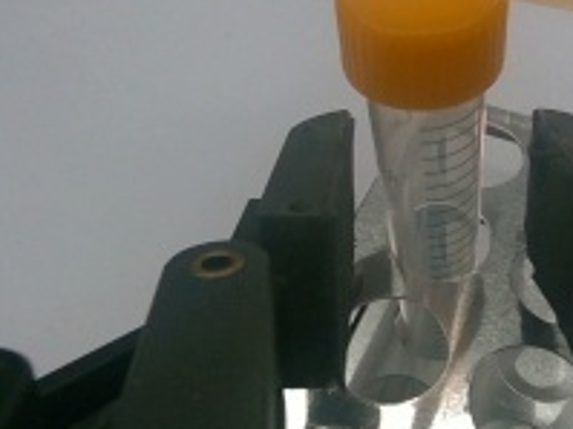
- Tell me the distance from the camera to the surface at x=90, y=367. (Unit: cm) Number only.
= 7.5
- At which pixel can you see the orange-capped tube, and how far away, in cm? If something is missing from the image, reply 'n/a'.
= x=430, y=131, 6.8 centimetres
